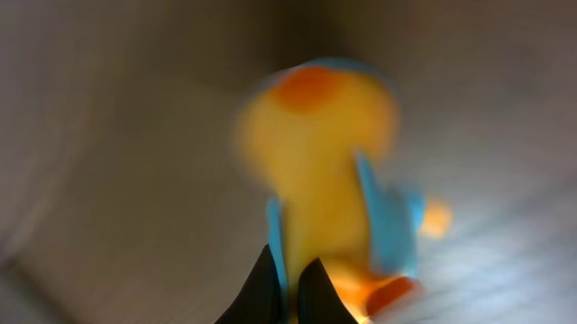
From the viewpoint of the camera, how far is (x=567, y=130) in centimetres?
14.2

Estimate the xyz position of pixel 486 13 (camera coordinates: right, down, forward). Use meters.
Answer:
(0.098, -0.072, 0.142)

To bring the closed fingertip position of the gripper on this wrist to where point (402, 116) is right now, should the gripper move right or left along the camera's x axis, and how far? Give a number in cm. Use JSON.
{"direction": "right", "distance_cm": 6.6}

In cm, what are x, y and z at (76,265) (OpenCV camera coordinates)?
(-20.4, 10.1, 28.1)

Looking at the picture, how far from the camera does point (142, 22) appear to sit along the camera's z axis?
19.8cm

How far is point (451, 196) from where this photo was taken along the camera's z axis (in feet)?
0.543

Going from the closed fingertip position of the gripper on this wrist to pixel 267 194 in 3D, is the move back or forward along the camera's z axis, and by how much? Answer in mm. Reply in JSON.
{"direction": "forward", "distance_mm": 105}

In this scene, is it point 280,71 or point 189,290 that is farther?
point 189,290

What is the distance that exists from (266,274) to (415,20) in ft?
0.485

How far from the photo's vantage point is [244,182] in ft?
0.668

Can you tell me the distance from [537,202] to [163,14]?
248 millimetres

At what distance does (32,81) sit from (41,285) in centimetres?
20.4

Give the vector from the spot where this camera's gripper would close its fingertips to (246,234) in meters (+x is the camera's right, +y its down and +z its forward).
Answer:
(-0.028, 0.019, 0.118)

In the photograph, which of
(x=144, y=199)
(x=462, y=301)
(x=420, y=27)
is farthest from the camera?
(x=144, y=199)

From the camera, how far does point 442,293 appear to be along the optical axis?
18.0 cm

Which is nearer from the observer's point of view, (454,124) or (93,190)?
(454,124)

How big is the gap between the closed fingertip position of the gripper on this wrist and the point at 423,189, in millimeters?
110

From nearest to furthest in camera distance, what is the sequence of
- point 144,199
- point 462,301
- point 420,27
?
point 420,27
point 462,301
point 144,199

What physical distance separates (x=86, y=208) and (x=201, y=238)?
0.387 feet

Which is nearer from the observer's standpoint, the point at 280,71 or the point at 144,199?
the point at 280,71

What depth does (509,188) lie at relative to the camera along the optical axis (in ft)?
0.510

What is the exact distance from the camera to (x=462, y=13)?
0.473ft

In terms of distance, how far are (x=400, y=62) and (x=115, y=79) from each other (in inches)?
7.78

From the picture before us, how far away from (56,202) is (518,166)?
35.6cm

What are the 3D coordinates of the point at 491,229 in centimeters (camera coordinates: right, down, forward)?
(11.6, 3.8, 16.3)

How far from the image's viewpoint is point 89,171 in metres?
0.246

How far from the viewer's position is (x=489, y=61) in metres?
0.146
